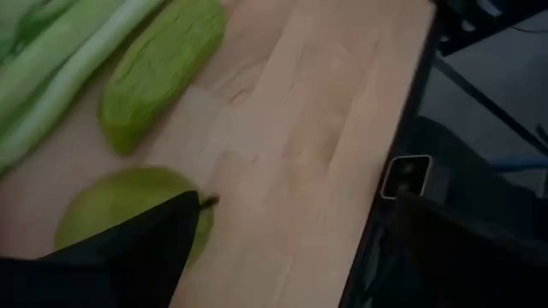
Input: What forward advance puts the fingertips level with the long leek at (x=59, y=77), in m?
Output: 0.076 m.
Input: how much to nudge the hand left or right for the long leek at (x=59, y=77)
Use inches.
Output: 5.6 in to the left.
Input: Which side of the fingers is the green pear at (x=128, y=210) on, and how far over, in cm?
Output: 11.1 cm to the left.
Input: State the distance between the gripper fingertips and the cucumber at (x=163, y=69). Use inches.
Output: 5.2 in.
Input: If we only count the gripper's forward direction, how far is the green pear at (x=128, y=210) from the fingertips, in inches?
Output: 2.7 in.
